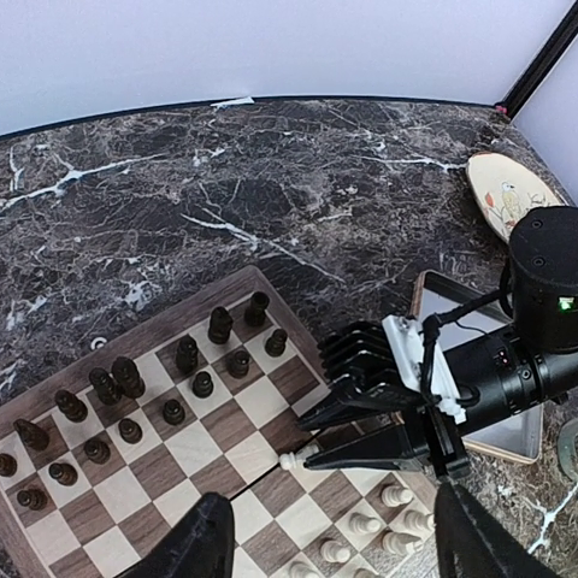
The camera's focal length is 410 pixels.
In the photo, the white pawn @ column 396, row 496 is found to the right of the gripper.
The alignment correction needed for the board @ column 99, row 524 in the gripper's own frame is 15 centimetres left and 14 centimetres down.
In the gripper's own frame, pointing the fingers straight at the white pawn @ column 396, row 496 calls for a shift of 5 centimetres right and 16 centimetres down.
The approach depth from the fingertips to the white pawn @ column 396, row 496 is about 13 centimetres.
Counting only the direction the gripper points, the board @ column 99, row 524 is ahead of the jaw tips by 7 centimetres.
